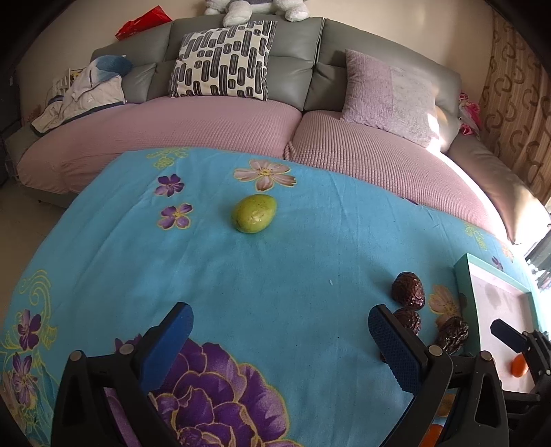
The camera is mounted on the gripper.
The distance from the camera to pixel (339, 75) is 24.7 inches.
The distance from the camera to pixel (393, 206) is 11.6 inches.
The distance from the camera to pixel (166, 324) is 3.3 inches.
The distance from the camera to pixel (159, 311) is 5.9 inches.
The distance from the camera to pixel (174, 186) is 9.8 inches.
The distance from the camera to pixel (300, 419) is 4.4 inches.
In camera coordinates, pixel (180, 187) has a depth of 9.8 inches.
